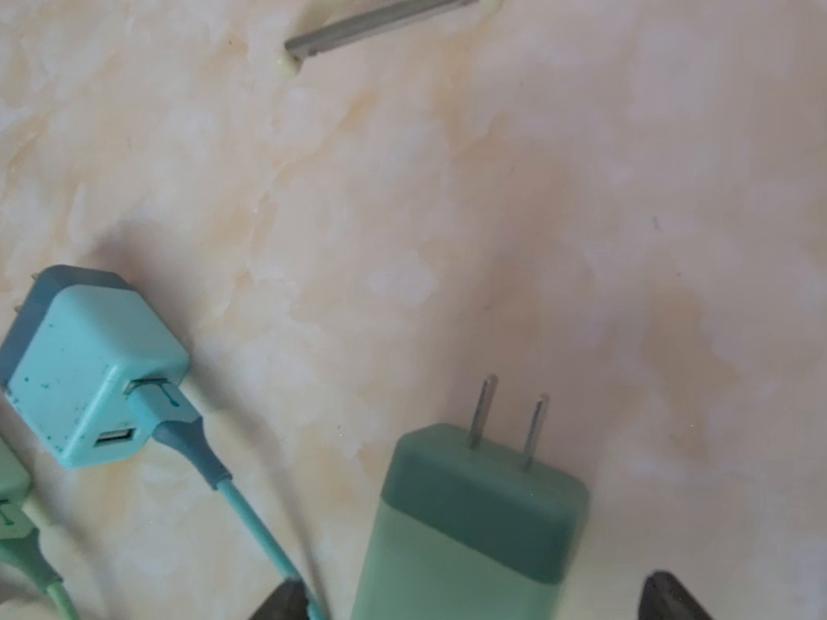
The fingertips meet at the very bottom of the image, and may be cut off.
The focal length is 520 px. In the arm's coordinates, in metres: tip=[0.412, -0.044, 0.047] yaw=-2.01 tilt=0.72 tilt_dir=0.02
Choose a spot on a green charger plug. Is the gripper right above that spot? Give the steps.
Green charger plug: pixel (482, 515)
Going straight down, the gripper lands at: (483, 589)
Error right in the image ≈ 0.000 m
Error up in the image ≈ 0.013 m
Image right, in the arm's axes = (cos(yaw), sin(yaw)) = (cos(-2.01), sin(-2.01)) = (-0.425, -0.905)
Image up, in the arm's axes = (-sin(yaw), cos(yaw)) = (0.905, -0.425)
Move = error right × image right + error up × image up = 0.000 × (-0.425, -0.905) + 0.013 × (0.905, -0.425) = (0.012, -0.006) m
Target = tip + move = (0.412, -0.044) + (0.012, -0.006) = (0.424, -0.050) m
Distance to move = √(0.012² + (-0.006)²) = 0.013 m
Lined up (within 0.02 m)? 0.013 < 0.02, so yes
